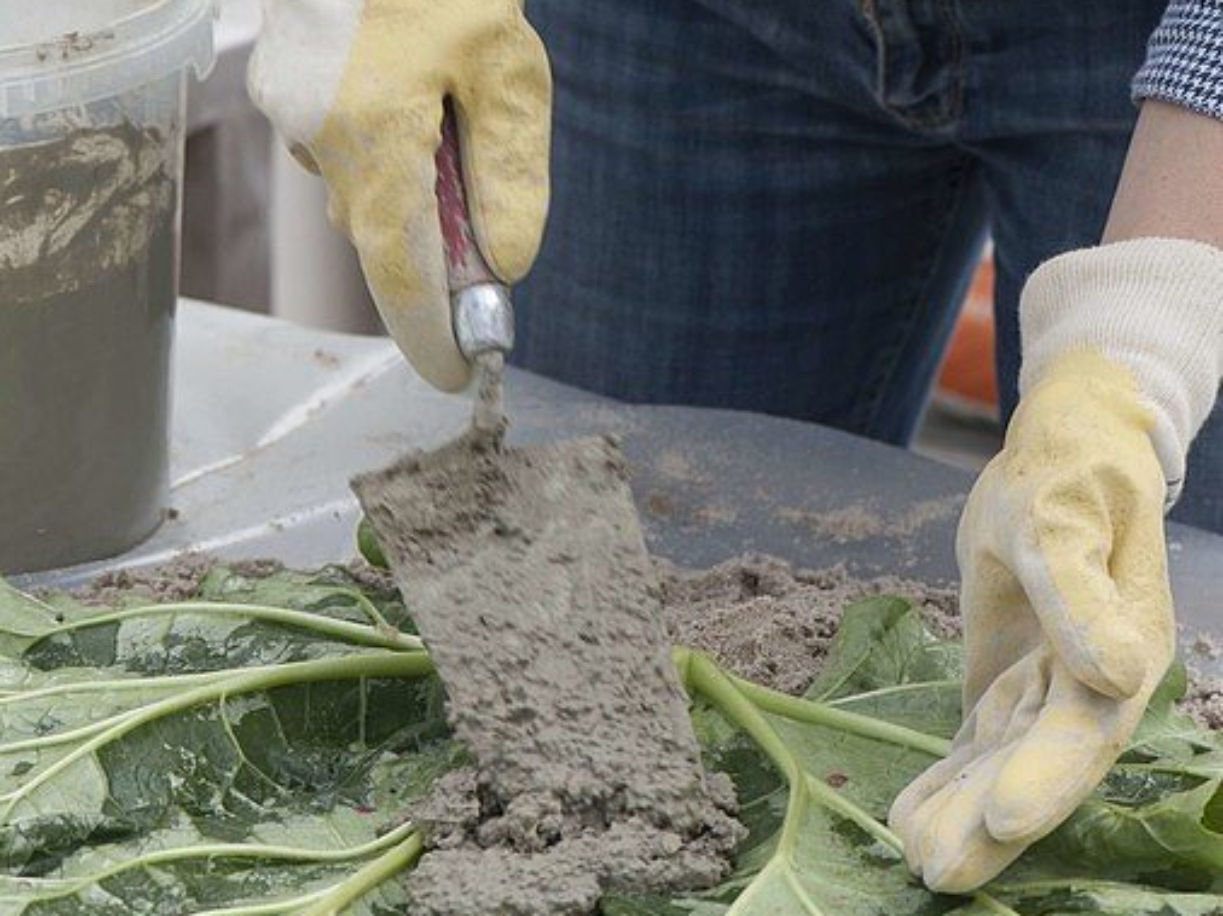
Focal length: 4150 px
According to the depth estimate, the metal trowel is 1.30 m from the camera.
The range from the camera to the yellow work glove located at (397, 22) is 1.36 m.
